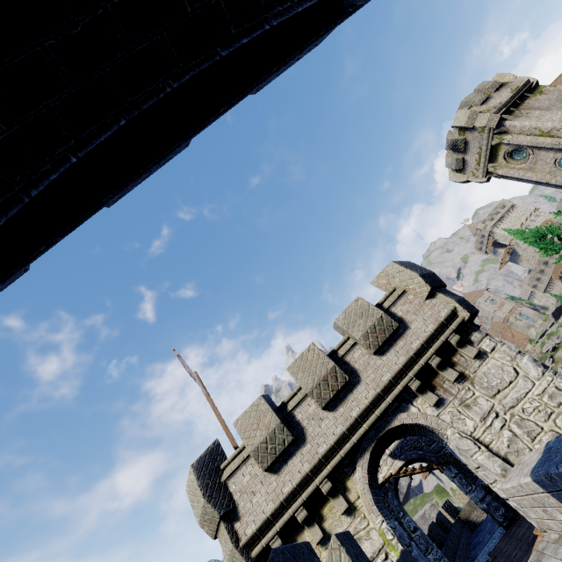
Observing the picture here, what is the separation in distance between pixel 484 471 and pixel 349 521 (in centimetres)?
388

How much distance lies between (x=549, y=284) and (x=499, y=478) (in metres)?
81.0

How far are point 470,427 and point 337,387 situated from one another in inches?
148

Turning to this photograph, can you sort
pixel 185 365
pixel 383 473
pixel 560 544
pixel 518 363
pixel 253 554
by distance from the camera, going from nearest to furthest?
pixel 560 544
pixel 253 554
pixel 518 363
pixel 185 365
pixel 383 473

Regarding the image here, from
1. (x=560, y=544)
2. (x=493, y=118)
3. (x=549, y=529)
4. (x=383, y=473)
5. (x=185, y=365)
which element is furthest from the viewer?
(x=493, y=118)

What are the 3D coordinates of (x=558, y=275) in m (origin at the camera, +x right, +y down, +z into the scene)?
(61.07, -1.25, 61.75)

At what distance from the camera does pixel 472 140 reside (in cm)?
2767

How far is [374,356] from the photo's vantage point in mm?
9609

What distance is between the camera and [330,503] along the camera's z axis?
26.6 feet

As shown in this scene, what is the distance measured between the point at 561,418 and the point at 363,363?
16.7 ft

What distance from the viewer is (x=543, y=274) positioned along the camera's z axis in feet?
210

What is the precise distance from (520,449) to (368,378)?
4012 millimetres

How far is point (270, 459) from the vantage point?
868cm

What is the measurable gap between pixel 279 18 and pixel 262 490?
34.5 feet

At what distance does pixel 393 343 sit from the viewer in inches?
378

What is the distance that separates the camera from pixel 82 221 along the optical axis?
2219mm

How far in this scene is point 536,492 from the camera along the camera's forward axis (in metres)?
4.93

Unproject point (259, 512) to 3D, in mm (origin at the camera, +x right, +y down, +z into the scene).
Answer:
(-631, 6787, 8242)

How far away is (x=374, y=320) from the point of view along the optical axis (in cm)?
983

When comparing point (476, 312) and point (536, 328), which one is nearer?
point (476, 312)

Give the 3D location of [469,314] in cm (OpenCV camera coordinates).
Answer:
(615, 110, 918)

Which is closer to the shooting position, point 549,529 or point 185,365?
point 549,529

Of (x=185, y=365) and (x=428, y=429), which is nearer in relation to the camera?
(x=428, y=429)
